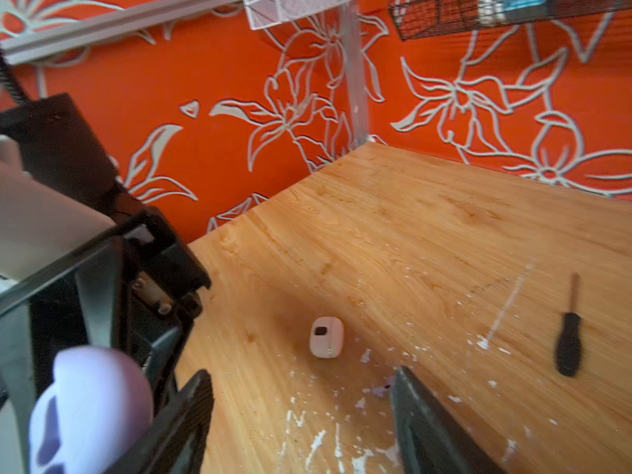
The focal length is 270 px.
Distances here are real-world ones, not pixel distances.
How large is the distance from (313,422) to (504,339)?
9.69 inches

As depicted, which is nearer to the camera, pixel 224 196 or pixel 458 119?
pixel 458 119

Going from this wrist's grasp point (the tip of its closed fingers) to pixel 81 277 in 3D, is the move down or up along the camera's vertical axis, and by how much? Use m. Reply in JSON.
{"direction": "up", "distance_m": 0.030}

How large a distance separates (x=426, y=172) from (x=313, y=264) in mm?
365

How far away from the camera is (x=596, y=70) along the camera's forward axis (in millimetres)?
431

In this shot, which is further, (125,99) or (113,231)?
(125,99)

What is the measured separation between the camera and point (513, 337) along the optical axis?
1.099 feet

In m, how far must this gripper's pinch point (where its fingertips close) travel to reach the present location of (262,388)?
0.296

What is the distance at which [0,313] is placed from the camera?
0.375ft

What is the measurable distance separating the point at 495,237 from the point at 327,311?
11.98 inches

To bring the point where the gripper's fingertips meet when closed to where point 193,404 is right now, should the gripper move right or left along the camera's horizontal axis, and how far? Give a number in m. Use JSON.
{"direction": "left", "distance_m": 0.030}

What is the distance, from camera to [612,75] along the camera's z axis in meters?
0.421

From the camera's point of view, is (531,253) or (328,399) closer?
(328,399)

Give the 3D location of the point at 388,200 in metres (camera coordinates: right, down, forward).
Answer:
(0.161, -0.078, 0.601)

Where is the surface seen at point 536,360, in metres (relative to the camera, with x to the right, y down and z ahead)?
(0.244, 0.128, 0.312)

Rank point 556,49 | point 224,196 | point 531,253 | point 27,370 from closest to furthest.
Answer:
point 27,370 < point 531,253 < point 556,49 < point 224,196

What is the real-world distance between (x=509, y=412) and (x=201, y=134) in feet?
2.320

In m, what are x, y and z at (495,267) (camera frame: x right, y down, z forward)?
(0.268, 0.042, 0.413)

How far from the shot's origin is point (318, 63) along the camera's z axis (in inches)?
28.85

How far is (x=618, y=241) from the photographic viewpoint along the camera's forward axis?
402 millimetres

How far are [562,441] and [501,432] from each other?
4.7cm

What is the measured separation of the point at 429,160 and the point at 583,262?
0.379m

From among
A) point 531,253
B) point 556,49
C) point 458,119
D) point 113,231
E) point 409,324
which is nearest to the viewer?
point 113,231

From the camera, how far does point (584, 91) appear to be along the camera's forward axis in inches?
17.83

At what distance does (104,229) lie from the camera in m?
0.142

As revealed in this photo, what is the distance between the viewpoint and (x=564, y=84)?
1.532 ft

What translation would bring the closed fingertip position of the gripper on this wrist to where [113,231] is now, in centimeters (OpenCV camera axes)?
(-10.6, -5.1, 4.6)
